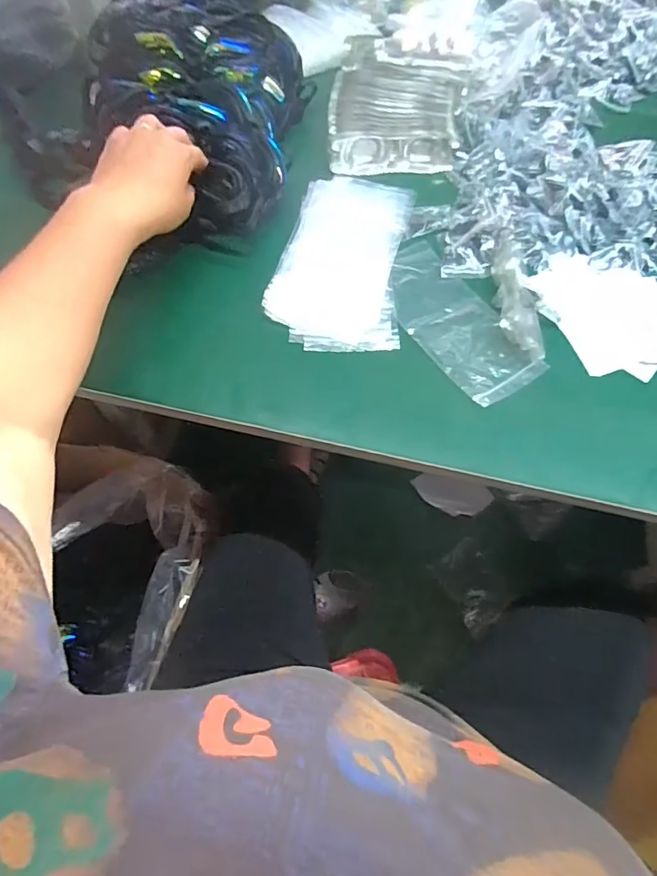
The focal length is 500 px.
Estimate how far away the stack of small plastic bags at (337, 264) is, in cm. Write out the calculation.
Endpoints: (337, 177), (337, 351)
True size ≈ 19.3 cm
Size in the image = 351 - 177 = 174 px
Depth = focal length * true size / size in the image = 500 * 19.3 / 174 = 55.5 cm
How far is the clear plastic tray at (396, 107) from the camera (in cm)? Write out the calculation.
Endpoints: (370, 37), (370, 176)
True size ≈ 17.8 cm
Size in the image = 176 - 37 = 139 px
Depth = focal length * true size / size in the image = 500 * 17.8 / 139 = 64.0 cm
